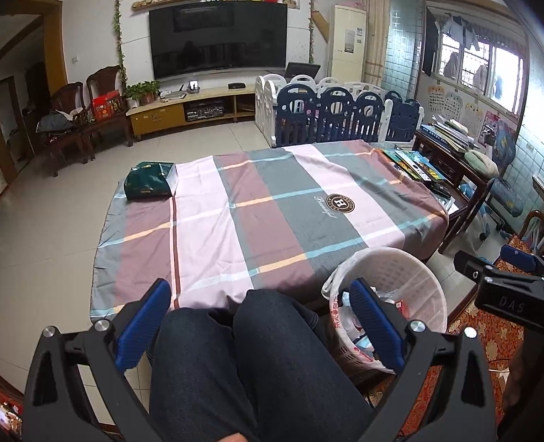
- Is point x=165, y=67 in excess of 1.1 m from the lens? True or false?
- True
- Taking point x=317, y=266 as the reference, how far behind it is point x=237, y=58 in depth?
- 1.70 m
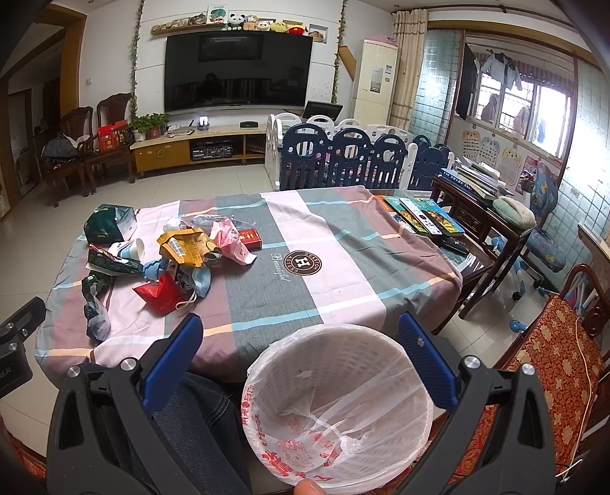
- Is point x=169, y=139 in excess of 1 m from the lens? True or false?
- True
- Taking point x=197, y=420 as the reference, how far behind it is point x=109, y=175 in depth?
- 1.85 m
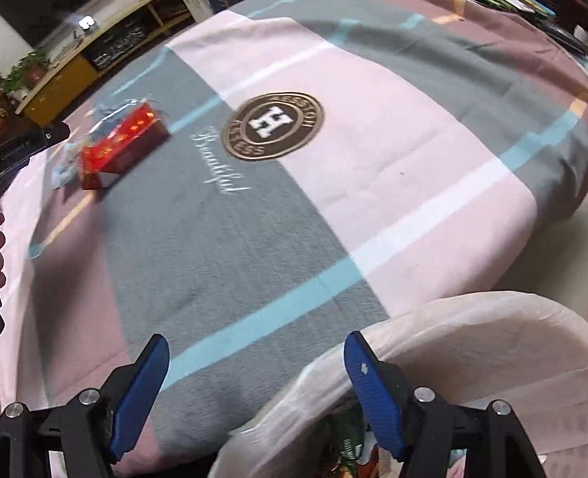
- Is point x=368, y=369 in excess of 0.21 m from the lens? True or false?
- False
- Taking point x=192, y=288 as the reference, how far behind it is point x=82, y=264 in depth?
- 0.04 m
